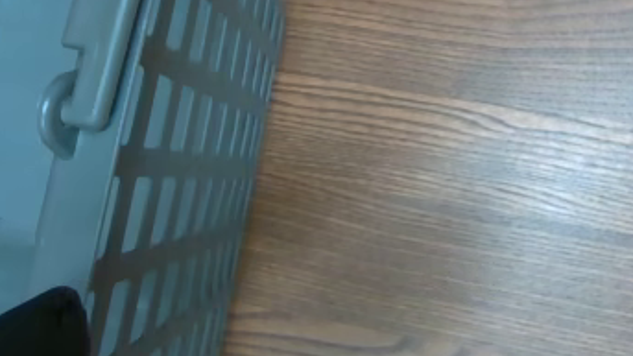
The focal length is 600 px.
Check whether the grey basket near (43, 13) sits less than 100 centimetres away from the jaw tips. Yes
